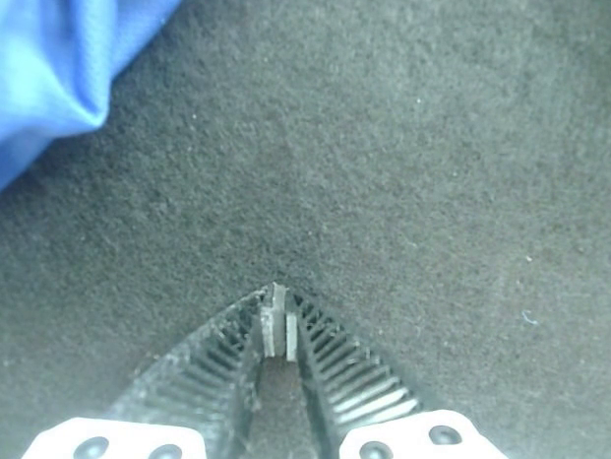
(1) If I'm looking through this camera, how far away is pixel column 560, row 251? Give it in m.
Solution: 0.140 m
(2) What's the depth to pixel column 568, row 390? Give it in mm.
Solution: 146 mm
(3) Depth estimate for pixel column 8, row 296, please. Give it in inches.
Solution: 5.6 in
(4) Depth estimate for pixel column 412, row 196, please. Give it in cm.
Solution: 13.8 cm
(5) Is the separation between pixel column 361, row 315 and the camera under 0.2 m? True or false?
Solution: true
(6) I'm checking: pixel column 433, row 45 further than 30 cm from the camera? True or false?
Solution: false
